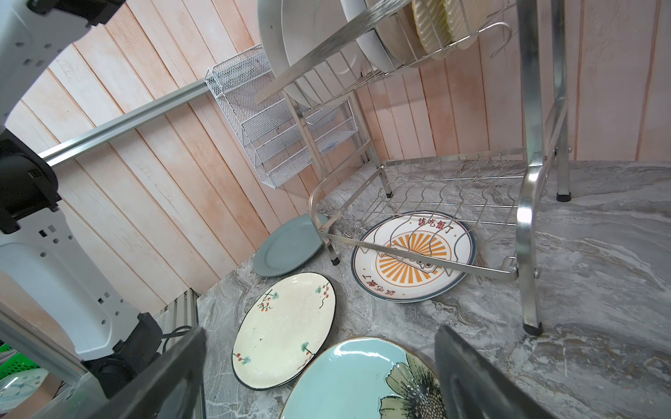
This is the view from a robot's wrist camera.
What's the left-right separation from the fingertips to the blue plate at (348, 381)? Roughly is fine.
It's 3 cm to the right.
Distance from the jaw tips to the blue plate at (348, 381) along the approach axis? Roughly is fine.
11 cm along the approach axis.
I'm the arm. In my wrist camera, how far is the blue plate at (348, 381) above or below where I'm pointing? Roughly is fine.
Estimate: 22 cm down.
